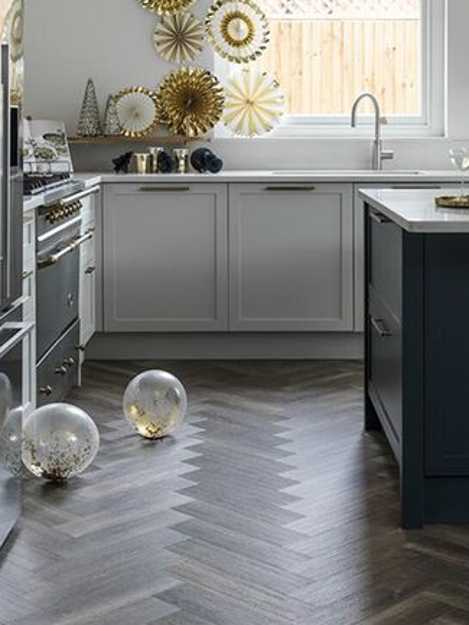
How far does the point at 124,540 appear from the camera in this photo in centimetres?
343

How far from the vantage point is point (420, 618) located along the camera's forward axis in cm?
282

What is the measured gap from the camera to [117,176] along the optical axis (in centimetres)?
640

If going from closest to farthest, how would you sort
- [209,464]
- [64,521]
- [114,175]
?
[64,521] < [209,464] < [114,175]

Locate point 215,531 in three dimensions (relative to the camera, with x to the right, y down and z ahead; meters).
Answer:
(-0.05, 0.60, 3.51)

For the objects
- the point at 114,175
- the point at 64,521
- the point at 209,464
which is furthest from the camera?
the point at 114,175

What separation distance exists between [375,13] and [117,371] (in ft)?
7.93

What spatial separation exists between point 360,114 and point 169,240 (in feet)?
4.37

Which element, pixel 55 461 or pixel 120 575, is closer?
pixel 120 575

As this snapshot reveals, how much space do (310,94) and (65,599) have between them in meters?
4.50

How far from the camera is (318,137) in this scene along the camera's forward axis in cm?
692

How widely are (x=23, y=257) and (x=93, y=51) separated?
127 inches

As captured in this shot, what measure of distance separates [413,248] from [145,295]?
10.3ft

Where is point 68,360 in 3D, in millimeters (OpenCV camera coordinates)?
(-654, 188, 5140)

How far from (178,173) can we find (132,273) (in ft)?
1.84

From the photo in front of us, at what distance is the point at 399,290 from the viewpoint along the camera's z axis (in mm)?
3635

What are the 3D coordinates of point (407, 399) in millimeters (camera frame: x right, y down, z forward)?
(460, 230, 3447)

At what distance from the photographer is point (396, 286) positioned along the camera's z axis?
12.3 feet

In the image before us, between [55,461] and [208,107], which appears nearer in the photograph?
[55,461]

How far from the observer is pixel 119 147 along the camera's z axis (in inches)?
274

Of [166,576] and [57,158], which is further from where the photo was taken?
[57,158]

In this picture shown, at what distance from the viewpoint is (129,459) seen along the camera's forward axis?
434 cm

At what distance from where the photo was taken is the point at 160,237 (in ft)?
21.1
